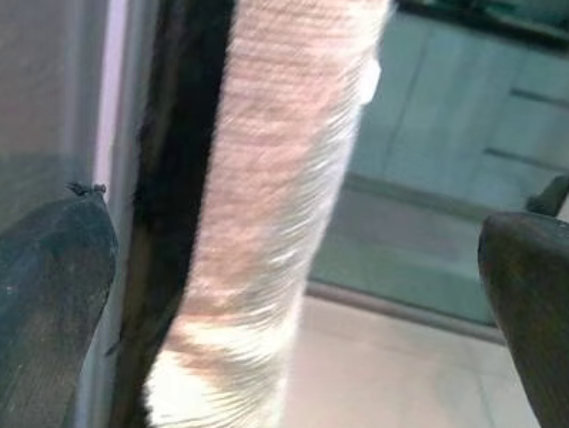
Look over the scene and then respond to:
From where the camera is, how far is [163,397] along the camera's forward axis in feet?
0.399

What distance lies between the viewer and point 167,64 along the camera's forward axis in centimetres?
9.1

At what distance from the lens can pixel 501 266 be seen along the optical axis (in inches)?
3.87

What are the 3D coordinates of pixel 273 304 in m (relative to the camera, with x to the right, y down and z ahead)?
(-0.003, 0.019, 0.124)

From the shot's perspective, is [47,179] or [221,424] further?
[221,424]

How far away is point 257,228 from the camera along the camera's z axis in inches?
4.41

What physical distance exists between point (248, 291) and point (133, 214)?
0.029m

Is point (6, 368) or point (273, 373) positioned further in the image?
point (273, 373)

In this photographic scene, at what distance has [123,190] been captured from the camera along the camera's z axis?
10.0 centimetres

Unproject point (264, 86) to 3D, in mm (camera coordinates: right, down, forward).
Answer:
(-3, -21, 95)

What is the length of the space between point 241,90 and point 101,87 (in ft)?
0.078

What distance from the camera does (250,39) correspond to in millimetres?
90

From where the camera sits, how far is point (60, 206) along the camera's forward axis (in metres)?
0.093

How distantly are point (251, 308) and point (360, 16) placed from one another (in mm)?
62

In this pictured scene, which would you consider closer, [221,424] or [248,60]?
[248,60]

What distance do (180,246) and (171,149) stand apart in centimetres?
2.0

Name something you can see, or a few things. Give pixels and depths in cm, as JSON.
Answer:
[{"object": "cloth", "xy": [290, 113], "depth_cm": 9.9}]

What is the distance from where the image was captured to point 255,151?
10.1cm
